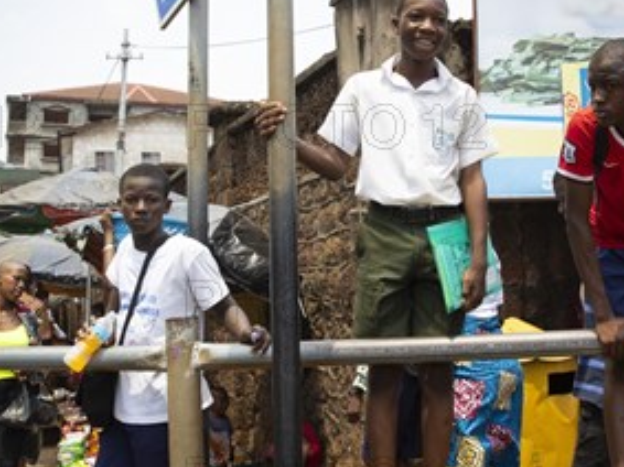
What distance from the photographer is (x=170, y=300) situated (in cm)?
352

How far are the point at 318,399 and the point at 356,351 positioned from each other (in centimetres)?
455

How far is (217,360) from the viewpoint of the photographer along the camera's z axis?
2.66 meters

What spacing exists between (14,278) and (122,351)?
3.98m

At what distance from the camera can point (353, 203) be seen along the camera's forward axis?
593cm

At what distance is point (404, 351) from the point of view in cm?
244

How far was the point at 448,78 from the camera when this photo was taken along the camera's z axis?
3.15 metres

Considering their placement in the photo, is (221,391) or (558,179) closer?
(558,179)

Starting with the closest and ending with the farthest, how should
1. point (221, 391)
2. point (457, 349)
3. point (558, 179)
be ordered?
point (457, 349) → point (558, 179) → point (221, 391)

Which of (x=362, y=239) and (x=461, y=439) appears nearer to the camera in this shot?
(x=362, y=239)

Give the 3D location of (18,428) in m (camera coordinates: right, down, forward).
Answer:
(-1.98, 1.32, 6.67)

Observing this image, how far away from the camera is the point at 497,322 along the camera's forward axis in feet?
12.4

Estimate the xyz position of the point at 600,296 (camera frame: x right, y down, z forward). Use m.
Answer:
(0.83, 0.18, 2.64)

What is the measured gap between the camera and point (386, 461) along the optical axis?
293 centimetres

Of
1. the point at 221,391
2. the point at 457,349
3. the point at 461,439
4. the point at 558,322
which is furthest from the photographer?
the point at 221,391

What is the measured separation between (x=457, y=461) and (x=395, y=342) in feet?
4.43

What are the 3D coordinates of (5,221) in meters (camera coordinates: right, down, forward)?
(-3.50, -0.15, 11.17)

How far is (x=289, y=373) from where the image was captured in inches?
92.1

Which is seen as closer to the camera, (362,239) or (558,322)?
(362,239)

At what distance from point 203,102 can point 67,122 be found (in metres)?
52.2

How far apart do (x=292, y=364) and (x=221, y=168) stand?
7.81 m

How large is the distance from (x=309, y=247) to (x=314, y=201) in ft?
1.36

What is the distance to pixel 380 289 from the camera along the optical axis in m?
2.97
